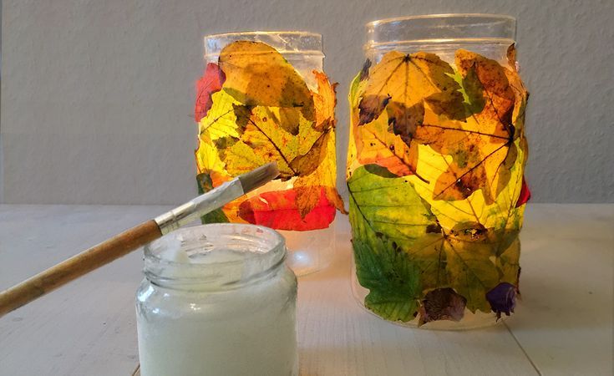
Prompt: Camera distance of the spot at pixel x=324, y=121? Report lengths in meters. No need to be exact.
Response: 0.60

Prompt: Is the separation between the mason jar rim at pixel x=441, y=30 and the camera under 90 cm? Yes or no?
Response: yes

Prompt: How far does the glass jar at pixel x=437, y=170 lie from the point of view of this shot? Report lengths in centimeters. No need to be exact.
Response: 51

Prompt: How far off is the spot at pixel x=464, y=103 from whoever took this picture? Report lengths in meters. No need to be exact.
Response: 0.50

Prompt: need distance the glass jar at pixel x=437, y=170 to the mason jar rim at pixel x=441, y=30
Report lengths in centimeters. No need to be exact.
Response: 8

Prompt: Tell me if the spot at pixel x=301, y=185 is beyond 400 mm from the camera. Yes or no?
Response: yes

